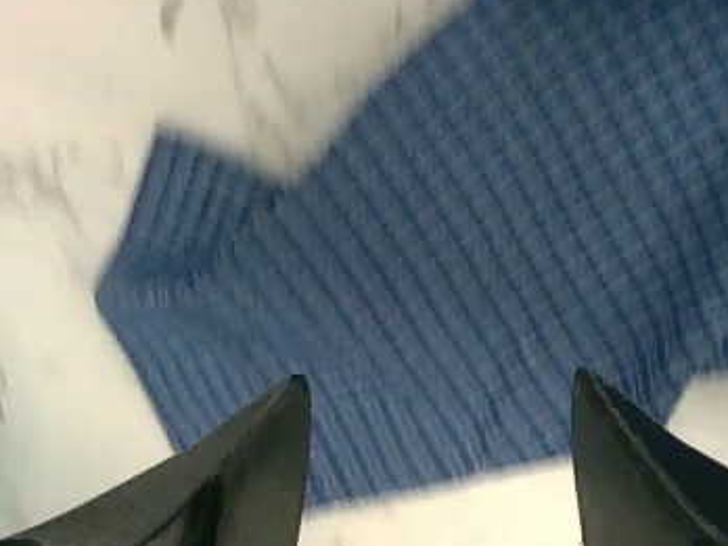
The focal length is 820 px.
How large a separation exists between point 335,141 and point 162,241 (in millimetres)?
73

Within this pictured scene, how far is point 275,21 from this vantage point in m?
0.271

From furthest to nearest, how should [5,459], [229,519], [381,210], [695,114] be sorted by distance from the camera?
[5,459]
[381,210]
[695,114]
[229,519]

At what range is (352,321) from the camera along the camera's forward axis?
0.289 meters

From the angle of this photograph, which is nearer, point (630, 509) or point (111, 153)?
point (630, 509)

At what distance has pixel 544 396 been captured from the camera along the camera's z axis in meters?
0.281

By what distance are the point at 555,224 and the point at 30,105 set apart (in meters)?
0.186

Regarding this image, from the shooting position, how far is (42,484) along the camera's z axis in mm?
340

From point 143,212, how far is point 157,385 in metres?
0.066

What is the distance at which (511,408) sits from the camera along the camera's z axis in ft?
0.934

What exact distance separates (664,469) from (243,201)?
213 millimetres

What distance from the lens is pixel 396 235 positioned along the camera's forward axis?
0.277 metres

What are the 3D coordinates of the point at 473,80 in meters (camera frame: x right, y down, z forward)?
(0.035, -0.060, 0.256)

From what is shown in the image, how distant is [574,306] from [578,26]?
9.0 cm

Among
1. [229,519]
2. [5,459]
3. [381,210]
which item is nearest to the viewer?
[229,519]

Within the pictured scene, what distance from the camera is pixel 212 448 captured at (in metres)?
0.111

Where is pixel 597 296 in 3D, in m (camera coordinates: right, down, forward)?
(0.078, 0.008, 0.266)

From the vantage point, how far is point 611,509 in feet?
0.359

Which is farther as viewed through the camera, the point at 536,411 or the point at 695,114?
the point at 536,411

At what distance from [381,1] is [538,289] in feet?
0.347

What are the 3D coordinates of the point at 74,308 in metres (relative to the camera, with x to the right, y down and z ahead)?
(-0.107, 0.013, 0.316)

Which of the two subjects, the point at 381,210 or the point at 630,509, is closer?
the point at 630,509

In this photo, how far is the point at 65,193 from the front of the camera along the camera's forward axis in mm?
304
